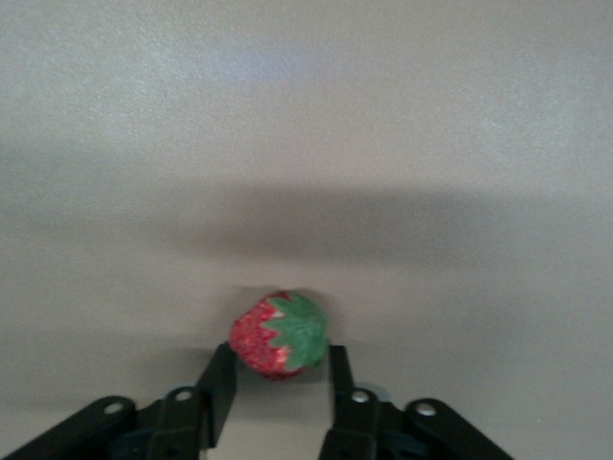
Before grasping the small red strawberry, what lateral and vertical alignment move is needed? Use inches. 0.0 inches left, then 1.0 inches up
What distance is the small red strawberry from the camera at? Use inches. 5.3 inches
